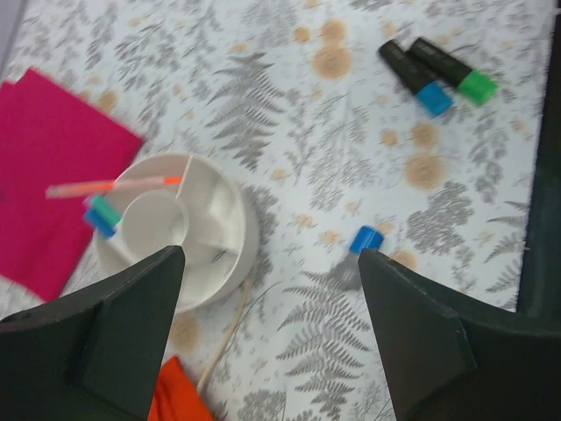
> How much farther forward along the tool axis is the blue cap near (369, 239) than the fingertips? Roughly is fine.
5 in
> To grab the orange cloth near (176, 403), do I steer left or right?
Left
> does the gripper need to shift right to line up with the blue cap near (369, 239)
Yes
